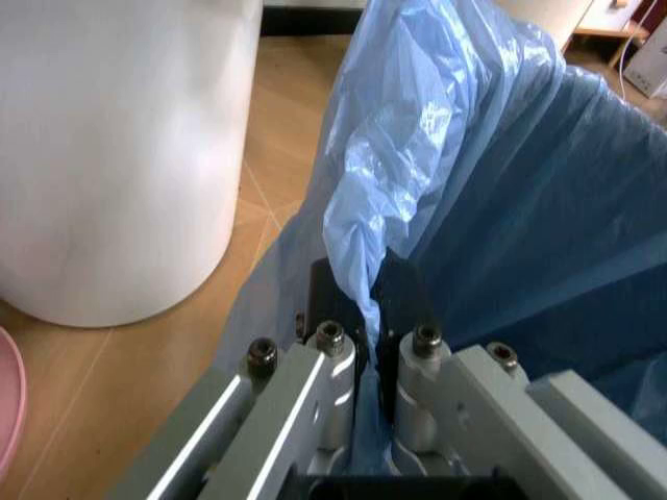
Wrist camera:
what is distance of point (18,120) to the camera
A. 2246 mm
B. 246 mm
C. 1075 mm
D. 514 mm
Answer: B
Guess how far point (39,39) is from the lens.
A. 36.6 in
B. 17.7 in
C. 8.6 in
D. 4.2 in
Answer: C
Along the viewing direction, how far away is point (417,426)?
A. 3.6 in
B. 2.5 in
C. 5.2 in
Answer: A
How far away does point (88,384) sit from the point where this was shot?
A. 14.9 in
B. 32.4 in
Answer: A
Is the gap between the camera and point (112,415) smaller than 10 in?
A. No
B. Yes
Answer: A
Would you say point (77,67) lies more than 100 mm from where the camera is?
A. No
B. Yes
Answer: B
